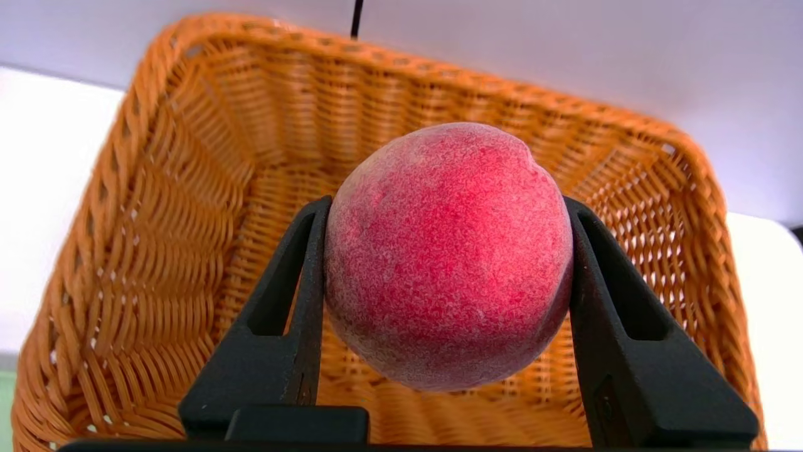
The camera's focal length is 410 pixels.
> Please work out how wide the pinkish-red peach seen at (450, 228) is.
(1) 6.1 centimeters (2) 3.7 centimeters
(1)
